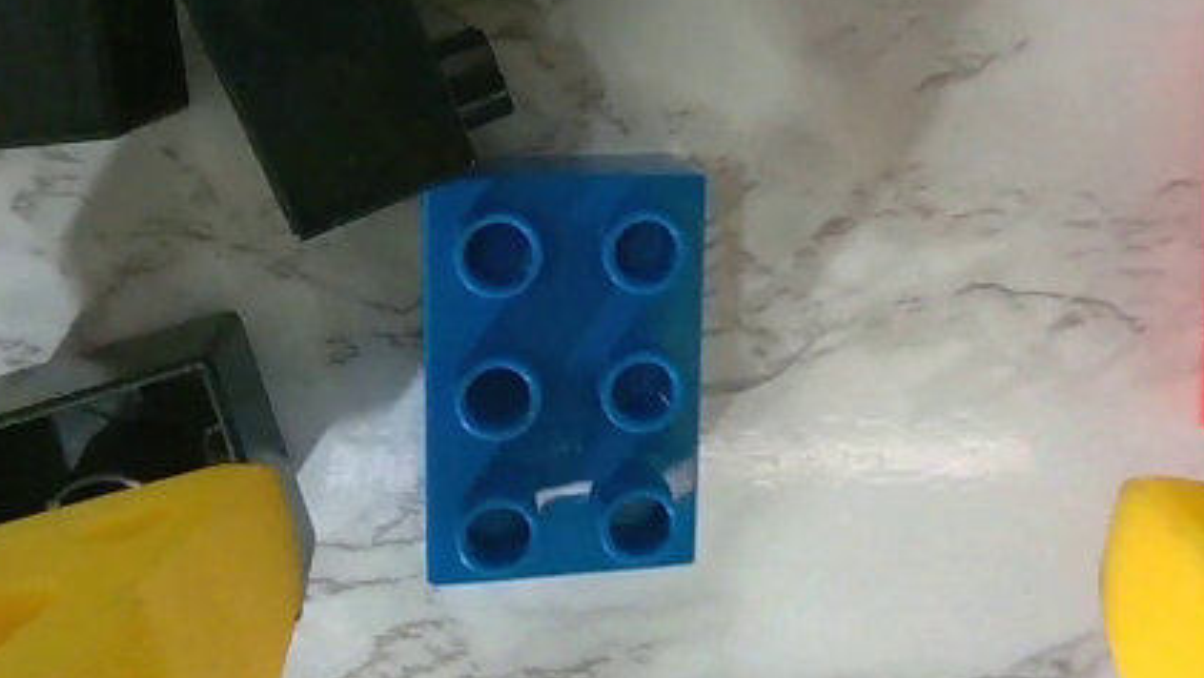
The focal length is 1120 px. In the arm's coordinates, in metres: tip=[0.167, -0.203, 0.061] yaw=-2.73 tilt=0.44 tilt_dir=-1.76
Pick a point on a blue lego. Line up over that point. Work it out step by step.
Blue lego: pixel (564, 370)
Where the gripper would land: (628, 401)
Error right in the picture ≈ -0.007 m
Error up in the picture ≈ 0.004 m
Picture right, in the arm's axes = (cos(yaw), sin(yaw)) = (cos(-2.73), sin(-2.73)) = (-0.916, -0.400)
Picture up, in the arm's axes = (-sin(yaw), cos(yaw)) = (0.400, -0.916)
Move = error right × picture right + error up × picture up = -0.007 × (-0.916, -0.400) + 0.004 × (0.400, -0.916) = (0.008, -0.001) m
Goal = tip + move = (0.167, -0.203) + (0.008, -0.001) = (0.175, -0.204) m
Distance to move = √(0.008² + (-0.001)²) = 0.008 m
Already lined up (within 0.02 m)? 0.008 < 0.02, so yes
